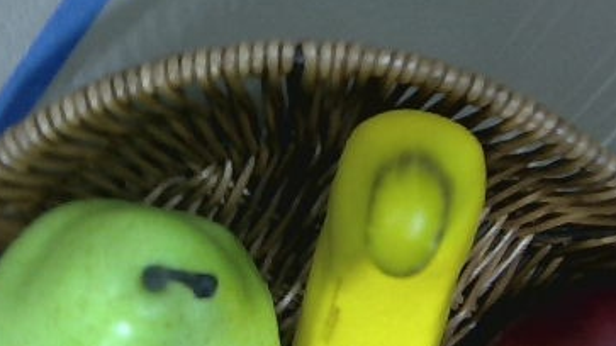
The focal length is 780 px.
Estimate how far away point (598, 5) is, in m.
0.21
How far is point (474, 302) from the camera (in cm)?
23.2
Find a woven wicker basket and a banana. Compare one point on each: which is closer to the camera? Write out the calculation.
Woven wicker basket: at (231, 133), depth ≈ 20.9 cm
Banana: at (408, 189), depth ≈ 17.1 cm
Depths: 17.1 < 20.9
Answer: banana
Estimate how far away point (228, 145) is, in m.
0.21
